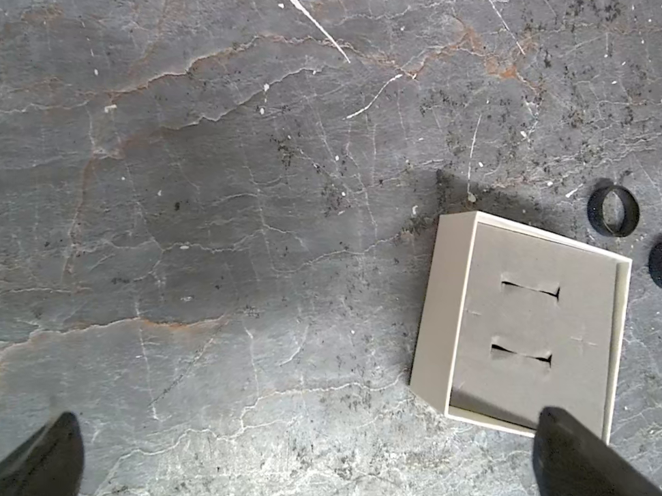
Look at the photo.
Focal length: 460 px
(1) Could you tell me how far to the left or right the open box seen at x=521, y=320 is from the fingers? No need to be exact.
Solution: The side offset from the fingertips to the open box seen at x=521, y=320 works out to 3 in right.
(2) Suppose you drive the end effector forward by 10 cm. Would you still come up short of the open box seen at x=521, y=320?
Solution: Nope.
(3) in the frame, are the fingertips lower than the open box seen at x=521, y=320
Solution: Yep.
